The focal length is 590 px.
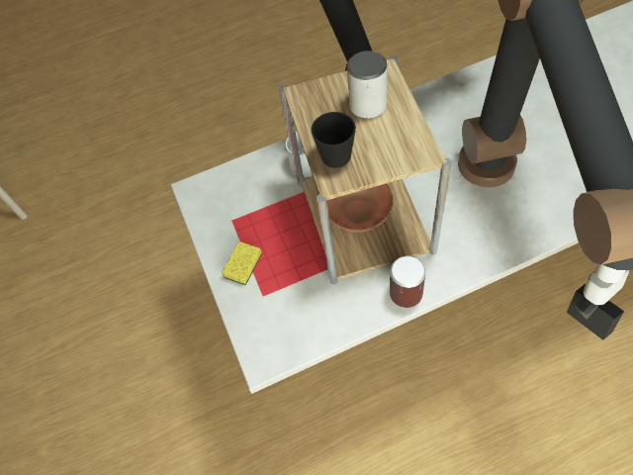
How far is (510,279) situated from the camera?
2009 mm

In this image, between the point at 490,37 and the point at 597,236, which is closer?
the point at 597,236

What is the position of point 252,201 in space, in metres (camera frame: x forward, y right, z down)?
(1.486, -0.161, -0.091)

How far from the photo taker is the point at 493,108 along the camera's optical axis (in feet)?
4.094

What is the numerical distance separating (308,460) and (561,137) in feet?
3.822

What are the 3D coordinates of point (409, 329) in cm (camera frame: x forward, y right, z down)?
(195.2, 31.1, 30.4)

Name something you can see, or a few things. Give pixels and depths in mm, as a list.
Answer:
- sponge (241, 262): 1364 mm
- cup (334, 134): 1102 mm
- can (367, 84): 1071 mm

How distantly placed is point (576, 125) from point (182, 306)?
1529mm

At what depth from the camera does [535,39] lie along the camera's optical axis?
963 mm

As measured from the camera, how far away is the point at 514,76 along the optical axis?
114.5 centimetres

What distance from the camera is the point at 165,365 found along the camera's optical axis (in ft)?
6.457

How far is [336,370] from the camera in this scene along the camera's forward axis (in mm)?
1903

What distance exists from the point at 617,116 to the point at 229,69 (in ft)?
6.806

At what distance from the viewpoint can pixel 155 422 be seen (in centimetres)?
187.3

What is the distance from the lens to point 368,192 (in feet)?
4.712

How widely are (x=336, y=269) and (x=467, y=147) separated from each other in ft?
1.414

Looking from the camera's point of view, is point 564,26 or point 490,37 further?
point 490,37
